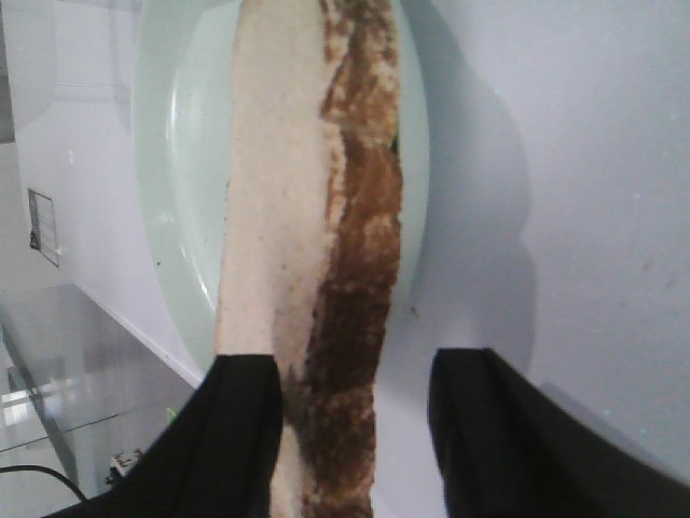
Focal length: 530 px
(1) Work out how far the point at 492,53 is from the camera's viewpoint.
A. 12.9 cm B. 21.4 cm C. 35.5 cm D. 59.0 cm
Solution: A
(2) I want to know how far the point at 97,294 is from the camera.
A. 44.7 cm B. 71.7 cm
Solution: A
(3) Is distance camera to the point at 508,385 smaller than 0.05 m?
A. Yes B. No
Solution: B
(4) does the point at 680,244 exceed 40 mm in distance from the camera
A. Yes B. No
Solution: A
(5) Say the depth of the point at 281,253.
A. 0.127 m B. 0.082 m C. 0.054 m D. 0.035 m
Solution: A
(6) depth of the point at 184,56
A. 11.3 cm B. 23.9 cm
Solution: B
